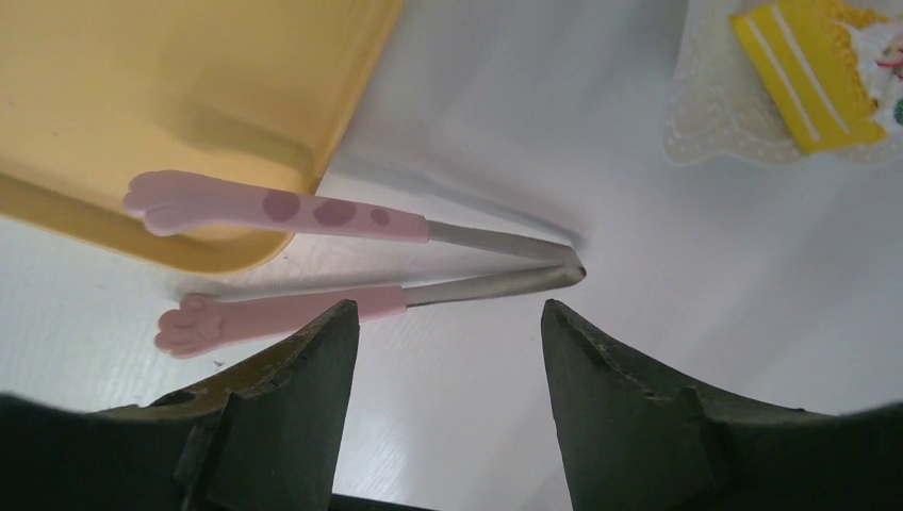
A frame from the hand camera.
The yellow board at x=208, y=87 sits 11.3 cm from the gripper's fingertips.
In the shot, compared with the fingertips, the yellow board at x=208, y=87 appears higher.
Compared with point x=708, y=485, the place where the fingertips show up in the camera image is higher.
